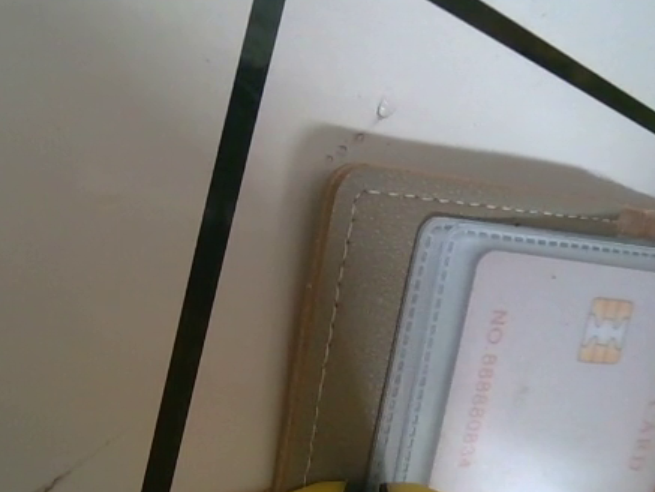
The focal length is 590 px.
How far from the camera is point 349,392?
0.279 feet

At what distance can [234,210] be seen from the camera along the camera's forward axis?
0.076 m

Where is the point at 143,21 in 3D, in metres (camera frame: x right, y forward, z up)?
(-0.020, 0.066, 0.024)

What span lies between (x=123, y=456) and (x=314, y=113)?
5.0cm

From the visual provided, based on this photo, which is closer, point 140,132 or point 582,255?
point 140,132

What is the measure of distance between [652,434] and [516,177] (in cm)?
5.7

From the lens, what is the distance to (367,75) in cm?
8.2

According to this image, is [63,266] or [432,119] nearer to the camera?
[63,266]

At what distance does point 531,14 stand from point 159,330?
0.074 metres

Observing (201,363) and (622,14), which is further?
(622,14)

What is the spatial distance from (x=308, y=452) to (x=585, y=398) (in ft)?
0.169

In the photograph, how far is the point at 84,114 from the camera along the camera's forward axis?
0.214ft

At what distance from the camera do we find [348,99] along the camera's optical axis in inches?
3.19

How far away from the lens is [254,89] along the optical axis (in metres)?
0.074

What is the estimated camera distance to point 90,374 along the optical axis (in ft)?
0.230

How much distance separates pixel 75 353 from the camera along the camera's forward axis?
69 mm

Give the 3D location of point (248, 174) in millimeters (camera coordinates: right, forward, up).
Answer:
(-10, 76, 9)

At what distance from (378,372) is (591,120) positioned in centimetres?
6.2

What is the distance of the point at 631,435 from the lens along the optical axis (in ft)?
0.349

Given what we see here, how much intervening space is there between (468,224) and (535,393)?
3.3cm

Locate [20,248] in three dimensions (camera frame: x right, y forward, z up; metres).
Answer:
(-0.032, 0.064, 0.000)
